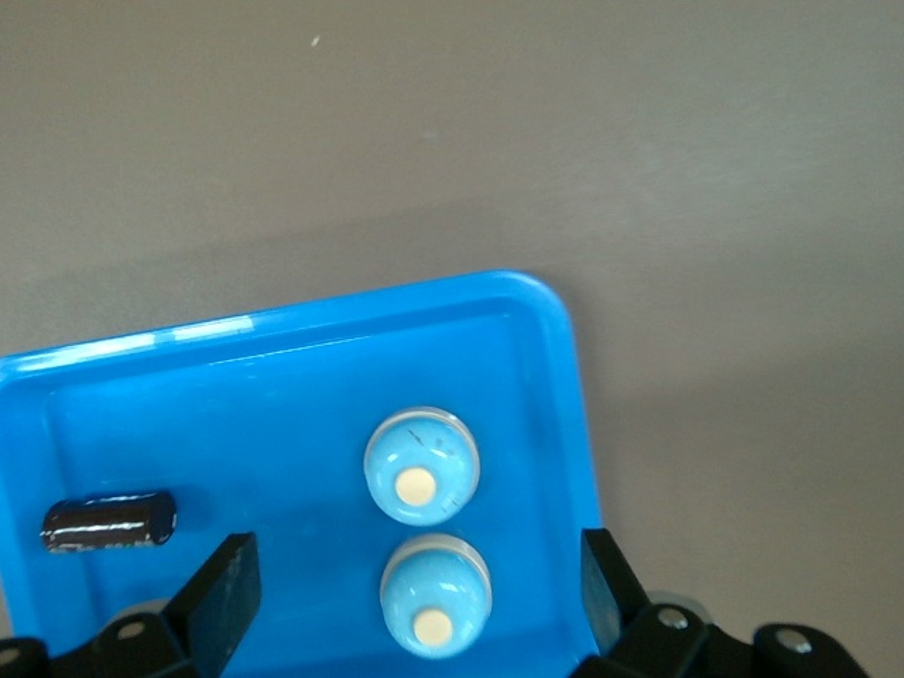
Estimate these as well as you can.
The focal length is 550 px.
Q1. Determine the axial distance between the fingertips and the blue tray at (246, 415).
A1. 156 mm

Q2. What lateral offset separates the blue tray at (246, 415) from the gripper's fingertips?
A2. 110 mm to the left

